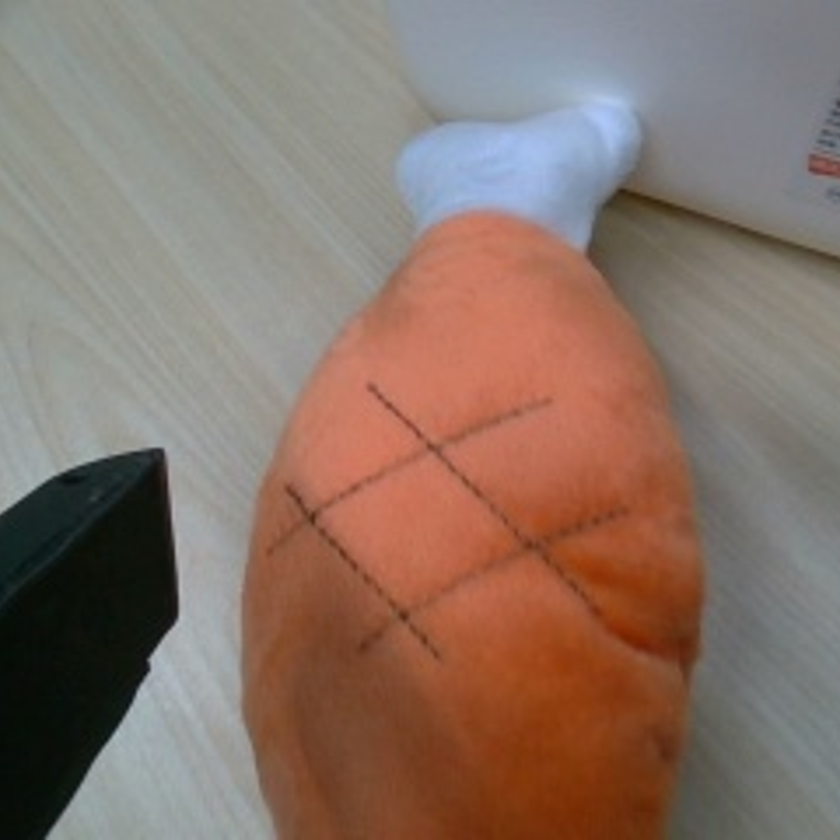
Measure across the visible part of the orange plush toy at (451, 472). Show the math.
Physical span ≈ 6.8 cm
Endpoints: (267, 472), (684, 472)
Span in pixels = 684 − 267 = 417 px
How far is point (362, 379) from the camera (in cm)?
12.6
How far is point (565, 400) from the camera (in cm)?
11.8
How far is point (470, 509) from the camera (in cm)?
11.0
